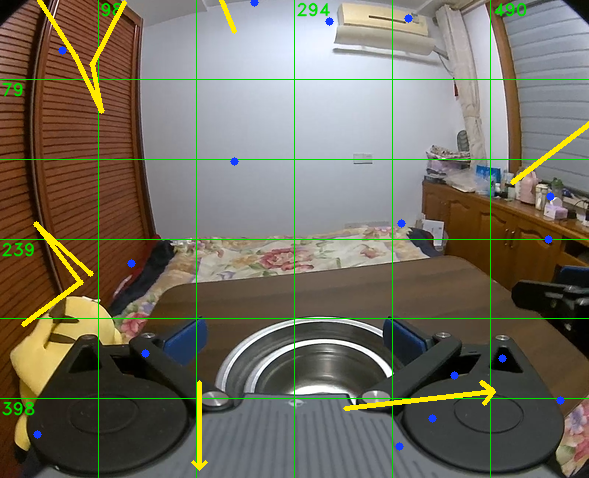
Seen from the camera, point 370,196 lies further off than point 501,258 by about 0.94 metres.
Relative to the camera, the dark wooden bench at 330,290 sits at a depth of 0.48 metres.
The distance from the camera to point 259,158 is 2.07 metres.
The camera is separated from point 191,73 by 1.75 metres.
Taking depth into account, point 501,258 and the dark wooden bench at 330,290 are 1.42 metres apart.
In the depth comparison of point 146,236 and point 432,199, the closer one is point 146,236.
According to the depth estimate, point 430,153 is 2.04 metres from the camera.
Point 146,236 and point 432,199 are 2.14 metres apart.
